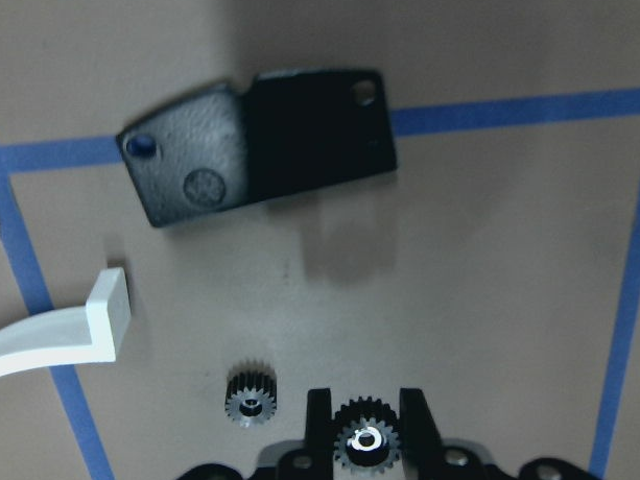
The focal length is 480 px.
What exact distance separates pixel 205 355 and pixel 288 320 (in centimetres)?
3.8

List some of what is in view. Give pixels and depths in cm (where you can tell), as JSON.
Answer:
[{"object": "black plate", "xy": [261, 145], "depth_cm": 15.8}, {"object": "small gear", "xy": [365, 445], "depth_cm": 15.5}, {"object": "white strip", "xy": [53, 338]}]

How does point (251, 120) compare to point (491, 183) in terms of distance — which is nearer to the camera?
point (251, 120)

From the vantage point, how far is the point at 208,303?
0.620 ft

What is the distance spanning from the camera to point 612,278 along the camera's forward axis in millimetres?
195

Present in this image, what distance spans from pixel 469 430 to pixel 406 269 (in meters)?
0.093

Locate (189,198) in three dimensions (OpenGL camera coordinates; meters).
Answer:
(-0.044, 0.014, -0.166)

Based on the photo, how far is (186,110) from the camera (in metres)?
0.152

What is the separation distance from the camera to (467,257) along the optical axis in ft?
0.612

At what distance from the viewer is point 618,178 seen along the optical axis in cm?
17.8

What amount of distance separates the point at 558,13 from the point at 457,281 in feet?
0.325

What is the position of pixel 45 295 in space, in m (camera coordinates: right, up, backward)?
(-0.103, -0.021, -0.183)

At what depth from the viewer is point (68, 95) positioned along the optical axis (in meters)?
0.154

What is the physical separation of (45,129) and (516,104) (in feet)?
0.512

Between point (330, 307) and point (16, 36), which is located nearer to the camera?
point (16, 36)

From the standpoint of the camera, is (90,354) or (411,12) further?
(90,354)

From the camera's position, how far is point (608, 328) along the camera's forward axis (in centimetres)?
20.6

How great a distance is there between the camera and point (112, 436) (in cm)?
21.2
